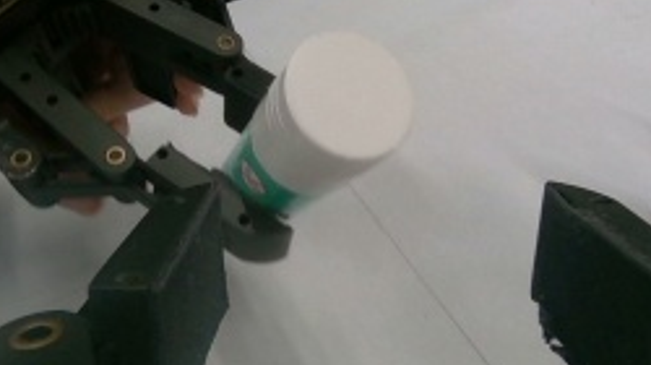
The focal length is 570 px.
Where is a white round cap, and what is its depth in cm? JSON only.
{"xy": [345, 102], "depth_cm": 10.4}
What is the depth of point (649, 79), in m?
0.292
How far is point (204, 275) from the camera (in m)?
0.088
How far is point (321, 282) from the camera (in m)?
0.238
